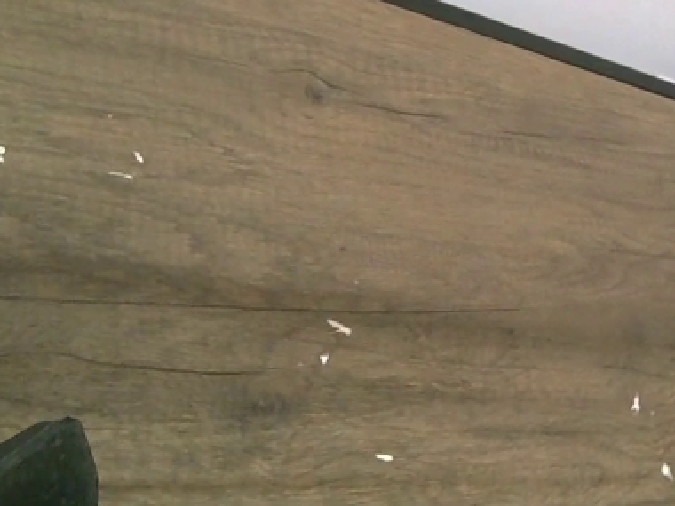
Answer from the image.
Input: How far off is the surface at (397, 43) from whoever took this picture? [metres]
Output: 0.474 m
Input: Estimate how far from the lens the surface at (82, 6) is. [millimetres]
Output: 368 mm
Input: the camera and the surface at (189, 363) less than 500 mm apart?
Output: yes
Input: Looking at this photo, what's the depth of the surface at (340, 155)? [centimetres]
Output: 41.7 cm
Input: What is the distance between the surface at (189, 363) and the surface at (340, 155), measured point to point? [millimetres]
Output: 154 mm
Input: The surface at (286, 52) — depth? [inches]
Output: 16.7 in
